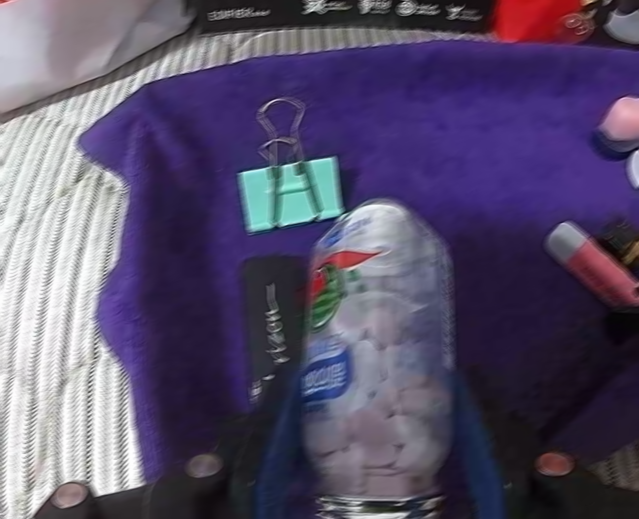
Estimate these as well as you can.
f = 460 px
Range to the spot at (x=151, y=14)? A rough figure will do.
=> approximately 25 cm
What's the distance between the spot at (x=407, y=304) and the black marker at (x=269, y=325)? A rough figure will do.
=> approximately 8 cm
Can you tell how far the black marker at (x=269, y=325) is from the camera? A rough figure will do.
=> approximately 17 cm
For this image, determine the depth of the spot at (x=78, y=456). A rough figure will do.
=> approximately 15 cm
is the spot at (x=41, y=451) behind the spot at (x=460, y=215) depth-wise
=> no
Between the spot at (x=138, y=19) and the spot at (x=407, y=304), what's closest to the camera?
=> the spot at (x=407, y=304)
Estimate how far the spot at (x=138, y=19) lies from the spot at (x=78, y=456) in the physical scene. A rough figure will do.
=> approximately 25 cm
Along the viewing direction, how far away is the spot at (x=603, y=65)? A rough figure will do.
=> approximately 24 cm
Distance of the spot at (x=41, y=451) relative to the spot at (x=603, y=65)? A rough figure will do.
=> approximately 37 cm
